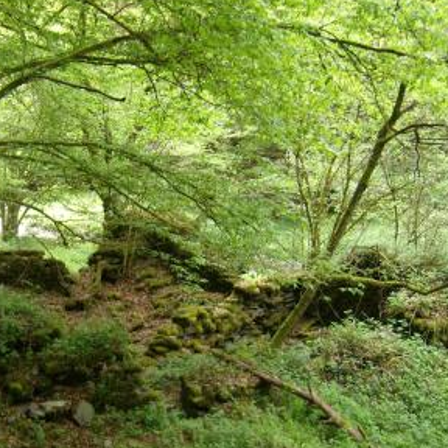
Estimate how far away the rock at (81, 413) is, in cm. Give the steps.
Edge pixels: (83, 399), (83, 426)
Real span ≈ 32.2 cm
Apparent span = 426 − 399 = 27 px
Focal length ≈ 590 px
Distance from the camera = focal length × real span ÷ apparent span = 590 × 32.2 ÷ 27 = 703.6 cm
